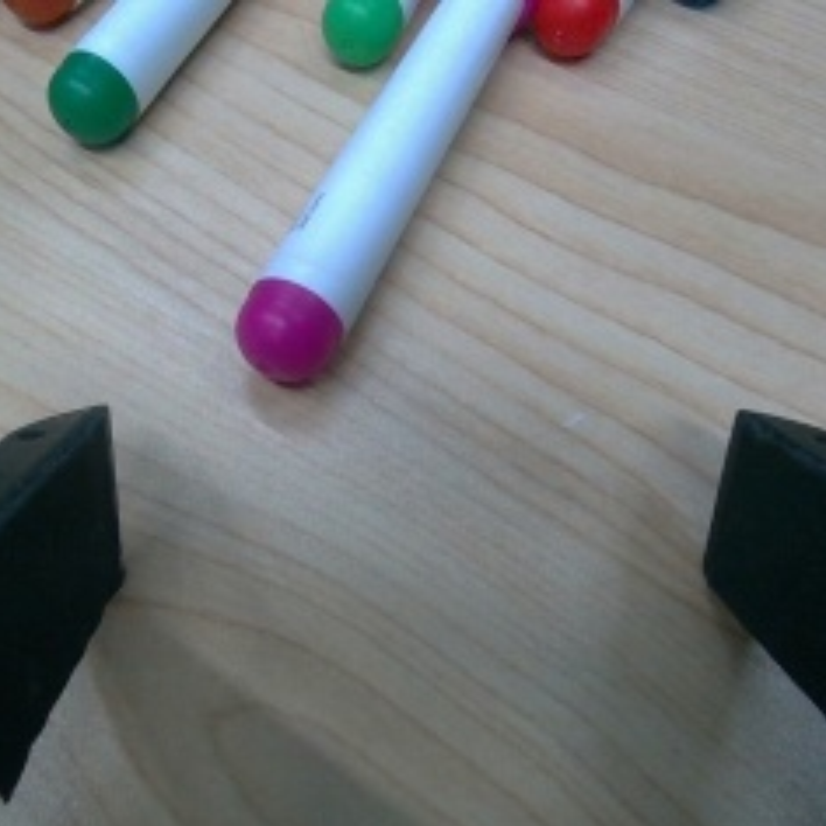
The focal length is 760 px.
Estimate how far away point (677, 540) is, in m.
0.10
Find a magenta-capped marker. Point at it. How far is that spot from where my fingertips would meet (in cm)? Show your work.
Where the fingertips would meet: pixel (398, 463), depth: about 11.2 cm
Magenta-capped marker: pixel (369, 201), depth: about 11.6 cm
Ahead = object depth - fingertip depth = 11.6 - 11.2 = 0.4 cm
Right of the fingertips: about -0.4 cm
Down from the fingertips: about -4.0 cm
Total distance = sqrt(ahead^2 + right^2 + down^2) = sqrt(0.4^2 + (-0.4)^2 + (-4.0)^2) = 4.0 cm
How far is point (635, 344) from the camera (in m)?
0.12
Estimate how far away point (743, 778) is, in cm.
9.1
